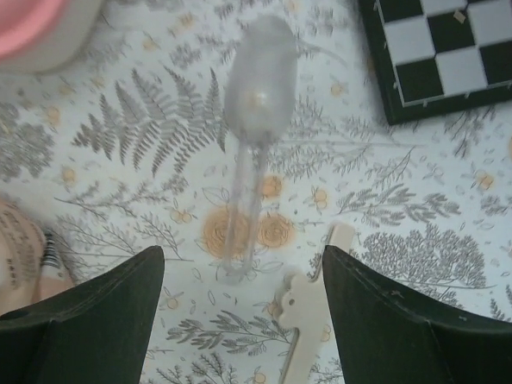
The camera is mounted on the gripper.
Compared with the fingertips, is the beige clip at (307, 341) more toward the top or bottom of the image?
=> bottom
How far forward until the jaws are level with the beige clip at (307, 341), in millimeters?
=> 17
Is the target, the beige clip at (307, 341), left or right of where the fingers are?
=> right
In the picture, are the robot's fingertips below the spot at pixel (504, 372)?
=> no
